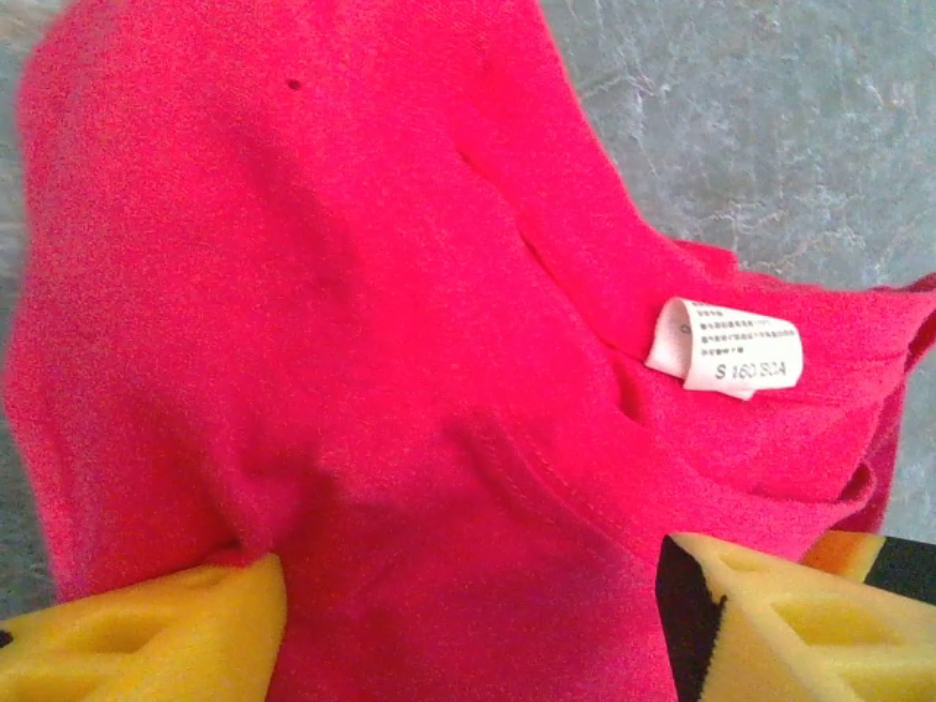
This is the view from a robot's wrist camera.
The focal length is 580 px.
**Question:** I need the width of the small pale tag at pixel (727, 351). Report lengths in cm. Format: JSON
**Answer:** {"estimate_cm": 1.9}

**Question:** What is the true 3D distance from the cloth at pixel (366, 293) to the small pale tag at pixel (727, 351), in cm? Format: JSON
**Answer:** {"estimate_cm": 8.1}

